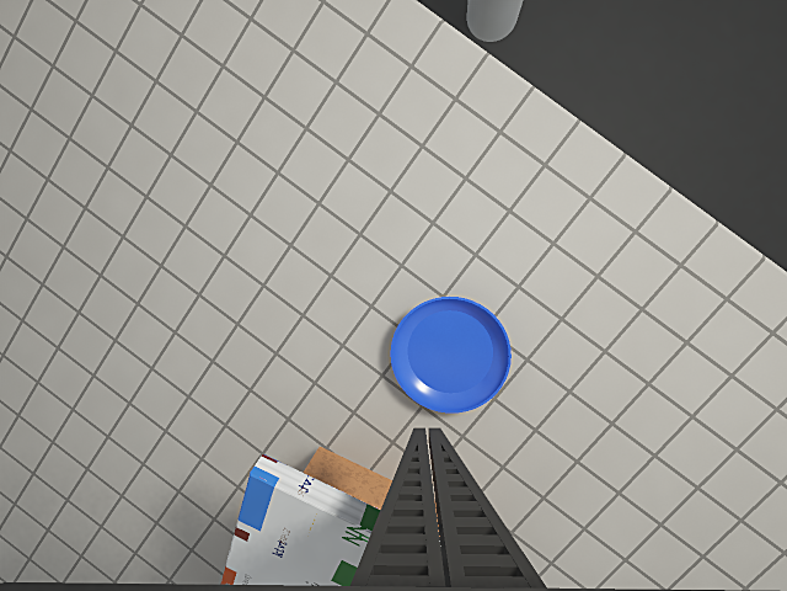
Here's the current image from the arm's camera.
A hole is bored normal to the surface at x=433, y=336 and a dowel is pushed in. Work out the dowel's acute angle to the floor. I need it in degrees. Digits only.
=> 90
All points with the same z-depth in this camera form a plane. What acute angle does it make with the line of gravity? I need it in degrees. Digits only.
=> 80
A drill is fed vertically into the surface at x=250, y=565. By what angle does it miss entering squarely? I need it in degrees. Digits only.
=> 20
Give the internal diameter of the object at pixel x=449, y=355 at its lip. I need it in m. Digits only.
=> 0.051
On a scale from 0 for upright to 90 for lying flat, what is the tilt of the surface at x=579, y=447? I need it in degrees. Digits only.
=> 90
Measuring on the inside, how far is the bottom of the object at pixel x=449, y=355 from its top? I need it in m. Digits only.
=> 0.006
